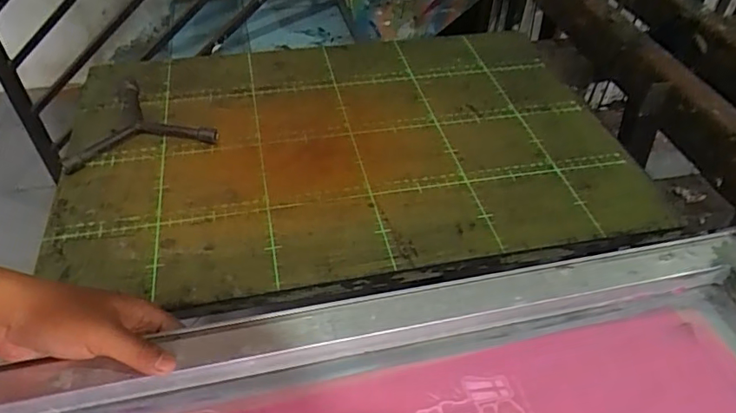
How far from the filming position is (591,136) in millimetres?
601

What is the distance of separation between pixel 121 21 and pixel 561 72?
1.966 m

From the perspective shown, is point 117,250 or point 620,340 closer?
point 620,340

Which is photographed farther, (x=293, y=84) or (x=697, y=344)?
(x=293, y=84)

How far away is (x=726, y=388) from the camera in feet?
1.286

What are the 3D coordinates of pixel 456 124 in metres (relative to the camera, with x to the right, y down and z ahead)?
(0.101, -0.094, 0.607)

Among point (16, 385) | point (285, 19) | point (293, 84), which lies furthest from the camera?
point (285, 19)

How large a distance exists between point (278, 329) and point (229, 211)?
6.16 inches

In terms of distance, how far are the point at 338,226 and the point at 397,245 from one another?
5.7 cm

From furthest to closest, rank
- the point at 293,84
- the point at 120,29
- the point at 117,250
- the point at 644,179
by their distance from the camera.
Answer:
the point at 120,29 > the point at 293,84 > the point at 644,179 > the point at 117,250

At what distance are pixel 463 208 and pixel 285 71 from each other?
0.310 meters

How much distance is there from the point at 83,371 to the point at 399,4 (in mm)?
1228

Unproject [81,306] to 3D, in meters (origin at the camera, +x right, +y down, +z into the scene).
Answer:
(-0.190, 0.067, 0.350)

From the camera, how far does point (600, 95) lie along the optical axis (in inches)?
72.39

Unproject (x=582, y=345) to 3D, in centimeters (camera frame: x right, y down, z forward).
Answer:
(16.8, 10.9, 41.3)

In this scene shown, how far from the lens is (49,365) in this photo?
14.46 inches

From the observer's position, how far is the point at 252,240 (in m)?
0.482

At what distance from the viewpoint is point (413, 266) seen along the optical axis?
460 mm

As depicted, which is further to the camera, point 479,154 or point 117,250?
point 479,154

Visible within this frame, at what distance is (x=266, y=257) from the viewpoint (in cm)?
46.8

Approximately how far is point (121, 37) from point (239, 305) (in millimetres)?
2038

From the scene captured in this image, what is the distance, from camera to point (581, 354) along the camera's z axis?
40.8 cm

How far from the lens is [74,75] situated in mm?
2256
